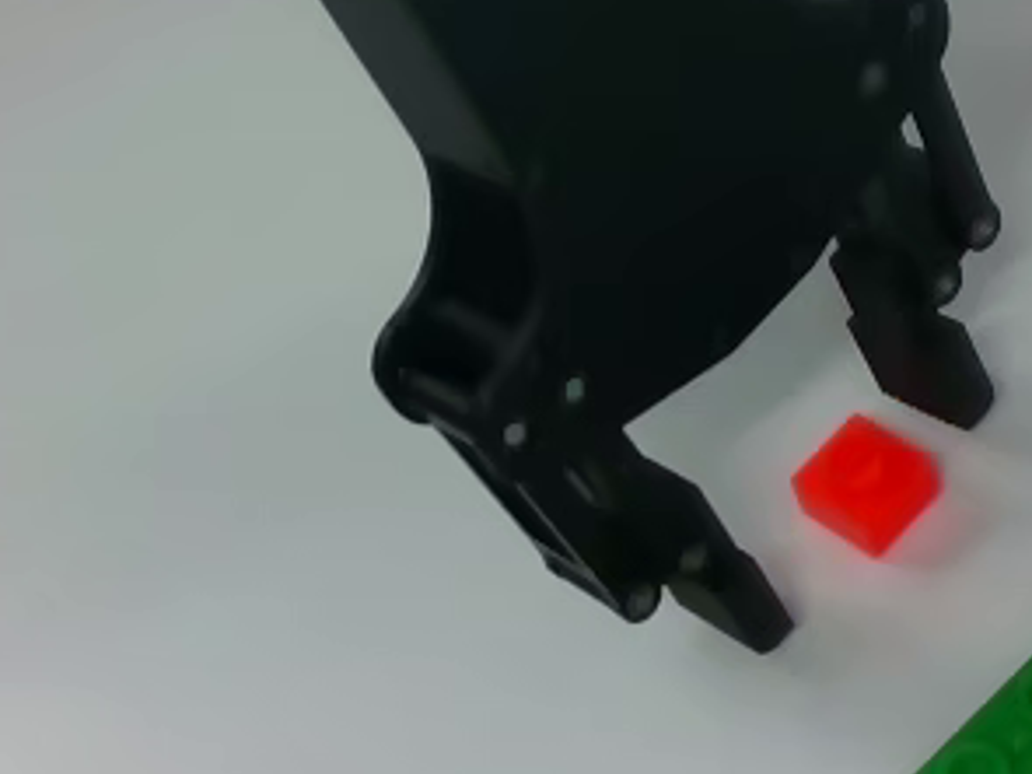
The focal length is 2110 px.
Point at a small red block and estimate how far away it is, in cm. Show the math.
Position in the image: (869, 481)
Edges: (826, 446), (911, 524)
Size in pixels = √((911 − 826)² + (524 − 446)²) = 115 px
Physical size ≈ 1.8 cm
Depth = focal length × physical size / size in pixels = 2110 × 1.8 / 115 = 33.0 cm
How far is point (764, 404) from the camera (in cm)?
34.3
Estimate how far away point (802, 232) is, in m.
0.28
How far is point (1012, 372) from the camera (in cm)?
32.9
